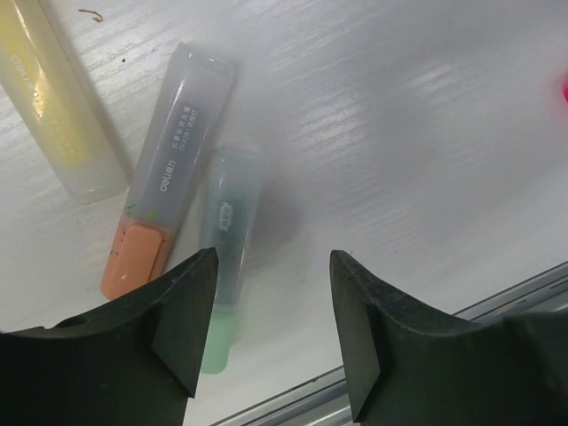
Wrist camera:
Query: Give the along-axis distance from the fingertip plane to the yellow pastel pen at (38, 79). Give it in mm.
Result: 31mm
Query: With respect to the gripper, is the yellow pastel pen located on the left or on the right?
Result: left
